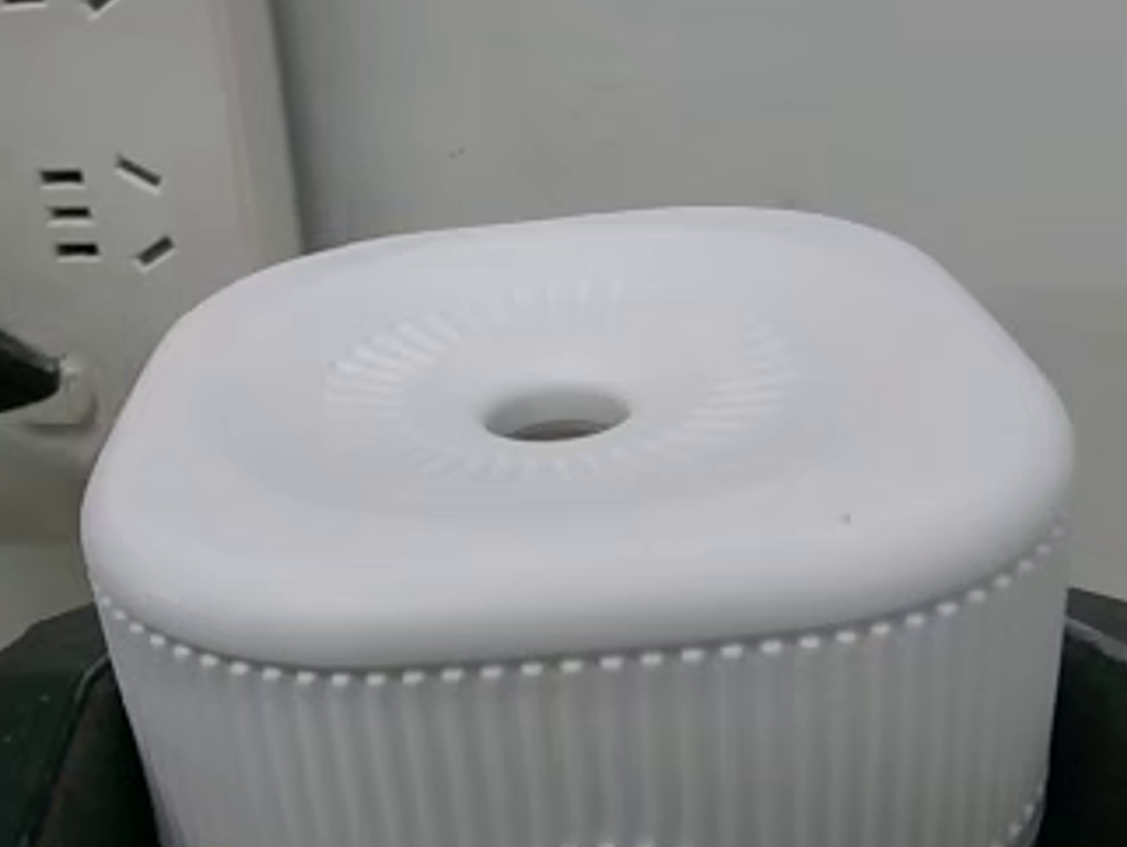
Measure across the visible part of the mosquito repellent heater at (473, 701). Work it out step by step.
Actual size: about 5.0 cm
Edge pixels: (133, 724), (1059, 663)
Apparent size = sqrt((1059 - 133)^2 + (724 - 663)^2) = 928 px
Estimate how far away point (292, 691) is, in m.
0.066
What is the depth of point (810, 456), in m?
0.071
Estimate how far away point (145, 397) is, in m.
0.088
